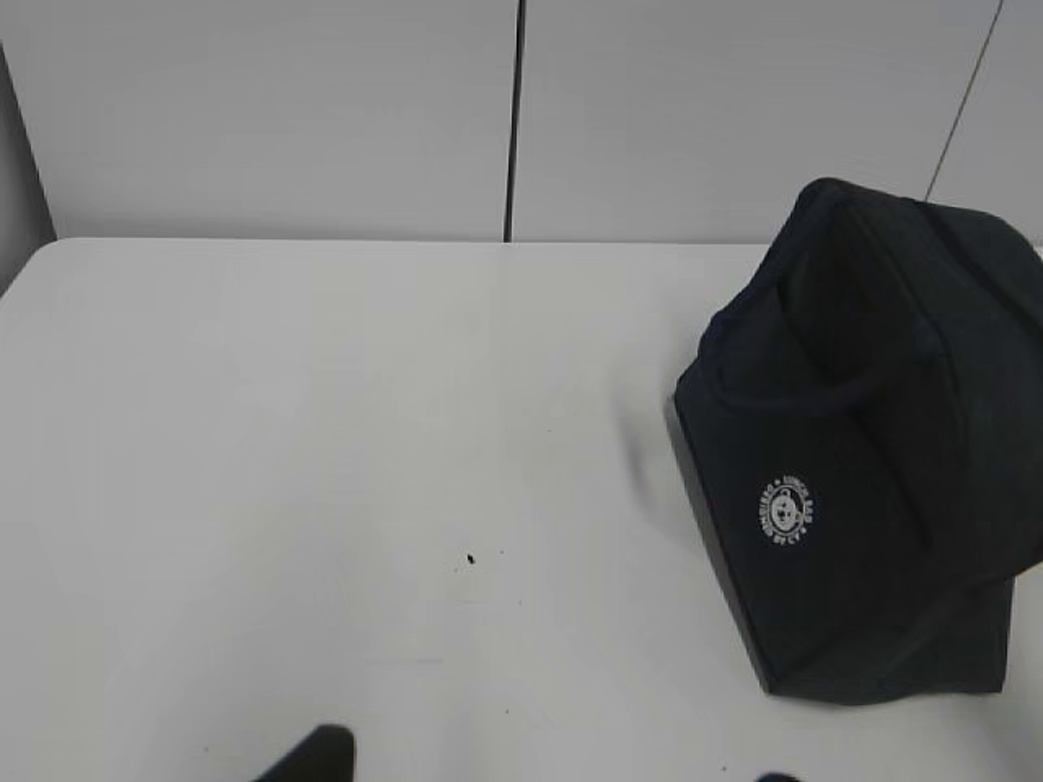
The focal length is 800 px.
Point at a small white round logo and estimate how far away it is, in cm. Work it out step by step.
Pixel: (787, 505)
Opposite edges: (786, 476), (786, 544)
Size in the image = 544 − 476 = 68 px
Real size ≈ 3.2 cm
Distance from the camera = focal length × real size ÷ size in the image = 800 × 3.2 ÷ 68 = 37.6 cm
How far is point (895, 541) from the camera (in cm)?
32.9
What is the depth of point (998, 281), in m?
0.365
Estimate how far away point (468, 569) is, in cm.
42.6
